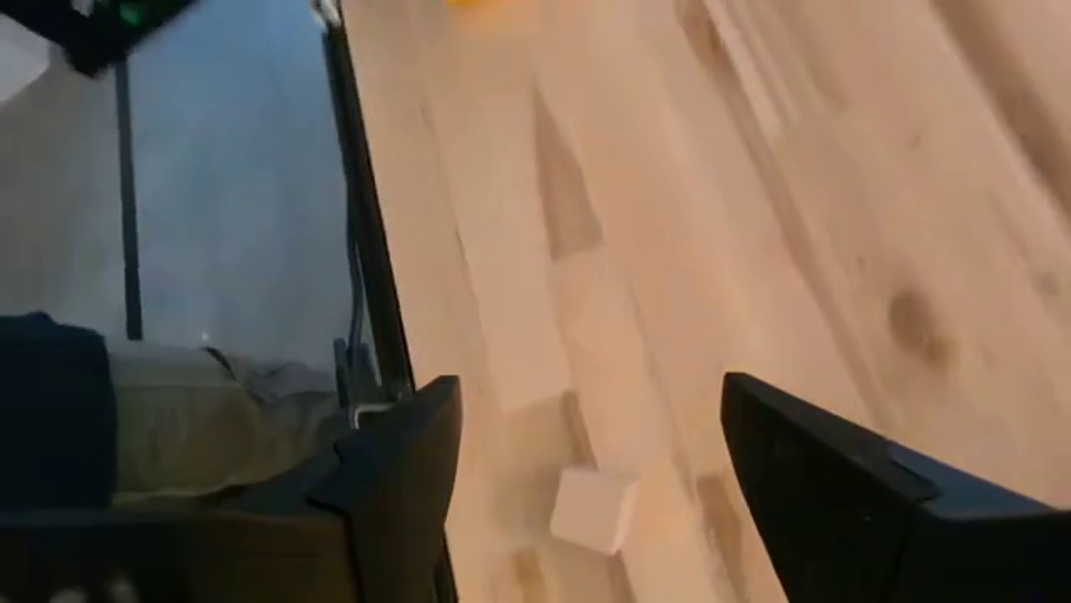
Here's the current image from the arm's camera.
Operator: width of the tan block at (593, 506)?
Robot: 3.9 centimeters
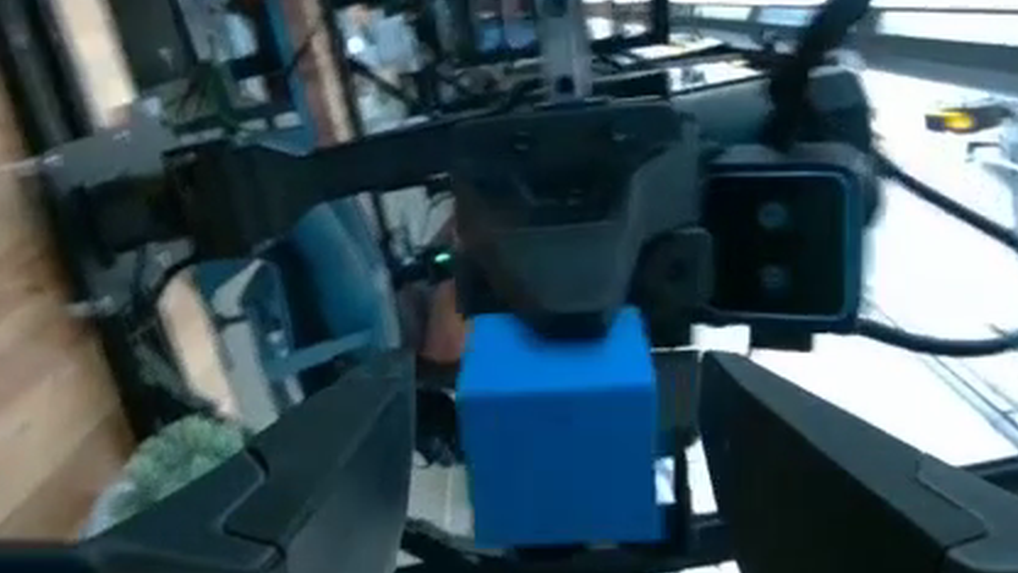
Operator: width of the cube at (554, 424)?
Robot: 3.0 centimeters
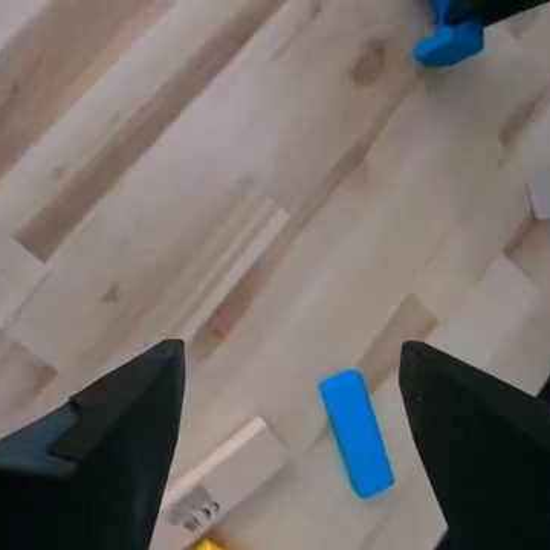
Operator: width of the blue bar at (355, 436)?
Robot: 2.8 centimeters
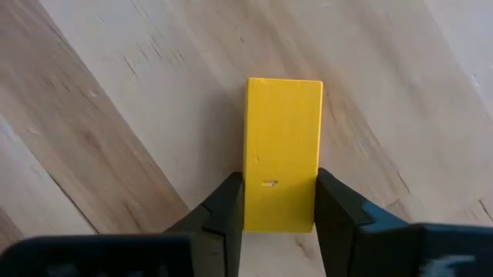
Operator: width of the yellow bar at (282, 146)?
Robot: 2.8 centimeters
